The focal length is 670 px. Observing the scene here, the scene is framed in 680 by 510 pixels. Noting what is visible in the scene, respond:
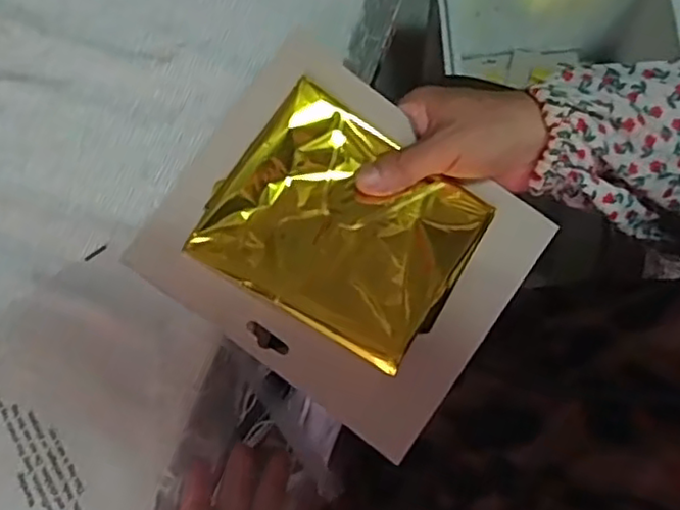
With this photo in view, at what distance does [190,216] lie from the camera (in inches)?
15.02

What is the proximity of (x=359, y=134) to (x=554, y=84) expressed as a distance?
112mm

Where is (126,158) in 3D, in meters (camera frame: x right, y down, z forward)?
(-0.136, -0.061, 0.422)

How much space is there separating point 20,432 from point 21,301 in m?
0.077

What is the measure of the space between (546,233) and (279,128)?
0.166 m

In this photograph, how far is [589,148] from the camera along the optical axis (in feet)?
1.177

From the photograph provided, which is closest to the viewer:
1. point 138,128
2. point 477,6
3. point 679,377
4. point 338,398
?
point 679,377

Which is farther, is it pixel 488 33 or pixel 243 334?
pixel 488 33

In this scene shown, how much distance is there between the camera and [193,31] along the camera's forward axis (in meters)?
0.455

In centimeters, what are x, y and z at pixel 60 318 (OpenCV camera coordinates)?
(-16.1, 3.7, 38.4)

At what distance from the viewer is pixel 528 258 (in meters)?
0.384

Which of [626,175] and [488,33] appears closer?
[626,175]

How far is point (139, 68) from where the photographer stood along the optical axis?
446 mm

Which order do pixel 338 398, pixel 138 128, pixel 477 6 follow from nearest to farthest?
pixel 338 398
pixel 138 128
pixel 477 6

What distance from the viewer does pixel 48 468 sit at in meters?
0.350

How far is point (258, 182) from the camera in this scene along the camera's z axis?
0.382 m

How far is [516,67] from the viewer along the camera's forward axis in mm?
1204

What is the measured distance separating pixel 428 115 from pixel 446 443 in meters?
0.188

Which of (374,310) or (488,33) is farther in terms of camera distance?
(488,33)

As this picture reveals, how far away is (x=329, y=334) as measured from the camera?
36.3 centimetres

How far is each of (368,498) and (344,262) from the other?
16.4 centimetres

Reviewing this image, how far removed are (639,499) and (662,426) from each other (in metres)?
0.029

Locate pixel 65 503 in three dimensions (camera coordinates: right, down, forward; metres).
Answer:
(-0.141, 0.128, 0.342)
